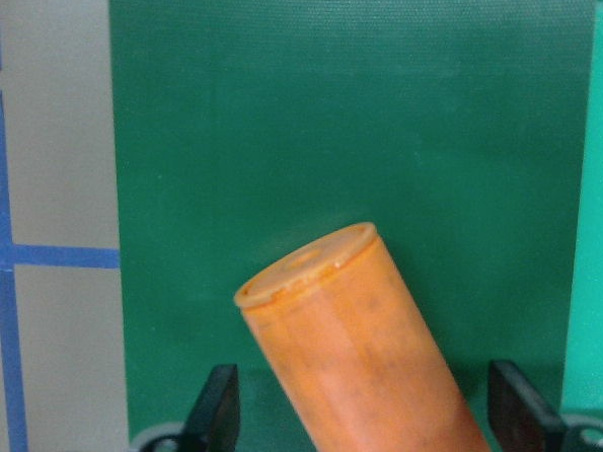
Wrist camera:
**Question:** Estimate how far from the lens the orange cylinder is. (Unit: inches) A rough figure will do.
**Answer:** 5 inches

